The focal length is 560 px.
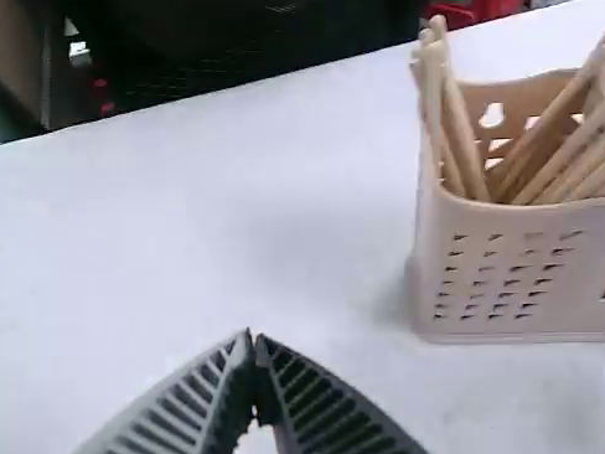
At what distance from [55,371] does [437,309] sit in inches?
9.97

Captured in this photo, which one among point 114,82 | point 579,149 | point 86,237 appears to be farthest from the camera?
point 114,82

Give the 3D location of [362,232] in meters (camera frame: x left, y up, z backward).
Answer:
(-0.044, -0.004, -0.409)

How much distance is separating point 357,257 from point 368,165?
8.4 centimetres

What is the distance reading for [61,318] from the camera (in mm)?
394

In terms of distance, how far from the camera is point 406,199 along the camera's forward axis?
1.385 feet

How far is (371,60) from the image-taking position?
19.99 inches

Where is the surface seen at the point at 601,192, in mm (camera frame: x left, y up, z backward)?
(-121, 14, -232)

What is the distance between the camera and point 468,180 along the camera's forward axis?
0.273m

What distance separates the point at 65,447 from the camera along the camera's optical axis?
343mm

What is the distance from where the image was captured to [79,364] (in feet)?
1.222

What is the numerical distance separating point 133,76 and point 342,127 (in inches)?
16.51

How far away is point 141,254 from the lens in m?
0.417

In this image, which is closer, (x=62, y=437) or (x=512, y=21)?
(x=62, y=437)

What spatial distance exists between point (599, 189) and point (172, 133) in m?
0.349

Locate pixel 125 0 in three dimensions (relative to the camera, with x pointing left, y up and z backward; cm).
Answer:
(20.6, 26.4, -65.6)

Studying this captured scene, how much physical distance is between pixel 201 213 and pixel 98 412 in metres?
0.160

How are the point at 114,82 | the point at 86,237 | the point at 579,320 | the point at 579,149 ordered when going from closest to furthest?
the point at 579,149
the point at 579,320
the point at 86,237
the point at 114,82

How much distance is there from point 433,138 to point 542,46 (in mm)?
320

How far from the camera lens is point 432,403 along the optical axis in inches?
13.29

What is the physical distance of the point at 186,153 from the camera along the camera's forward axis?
0.469 meters

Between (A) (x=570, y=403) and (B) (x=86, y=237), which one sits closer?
(A) (x=570, y=403)
